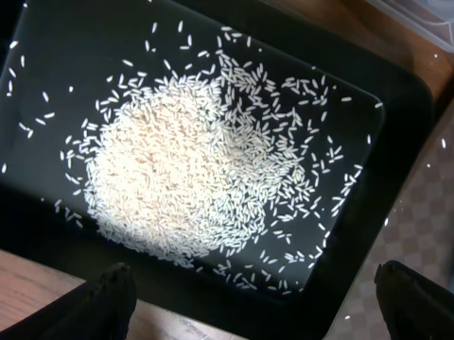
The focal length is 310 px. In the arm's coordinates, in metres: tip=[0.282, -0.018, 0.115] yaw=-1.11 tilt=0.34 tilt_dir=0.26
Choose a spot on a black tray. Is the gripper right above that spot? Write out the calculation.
Black tray: pixel (15, 226)
Spot straight below the gripper: (240, 197)
Error right in the picture ≈ -0.147 m
Error up in the picture ≈ -0.017 m
Picture right, in the arm's axes = (cos(yaw), sin(yaw)) = (cos(-1.11), sin(-1.11)) = (0.445, -0.896)
Picture up, in the arm's axes = (-sin(yaw), cos(yaw)) = (0.896, 0.445)
Move = error right × picture right + error up × picture up = -0.147 × (0.445, -0.896) + (-0.017) × (0.896, 0.445) = (-0.081, 0.124) m
New position = tip + move = (0.282, -0.018) + (-0.081, 0.124) = (0.201, 0.106) m
Distance to move = √((-0.081)² + 0.124²) = 0.148 m
Lined up (within 0.02 m)? 0.148 ≥ 0.02, so no
